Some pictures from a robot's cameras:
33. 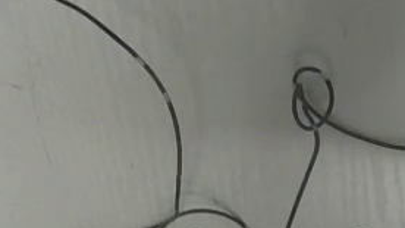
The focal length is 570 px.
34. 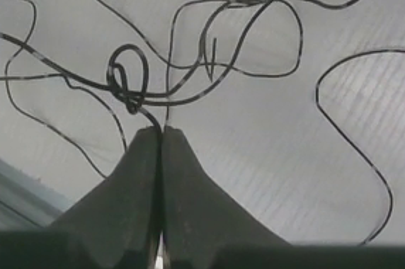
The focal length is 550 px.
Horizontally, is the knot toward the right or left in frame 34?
left
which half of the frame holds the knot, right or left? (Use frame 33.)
right
